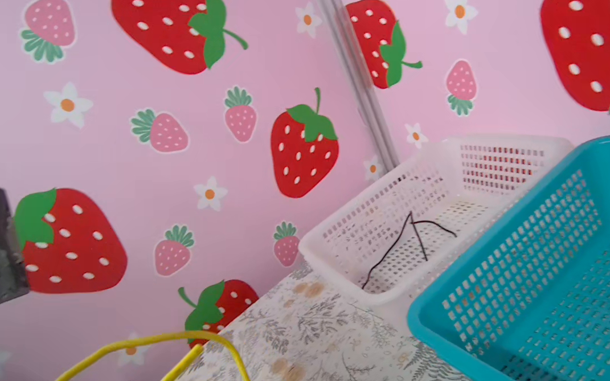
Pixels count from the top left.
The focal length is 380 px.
How far does pixel [371, 352] lie from the point of view of this shot? No need to be exact.

0.49 m

Pixel [332, 368]: more than 0.22 m from the lens or not? Write 1 for yes and 0 for no.

1

Please tell me the depth of pixel [214, 248] as seen from the camera. No need to be exact.

0.78 m

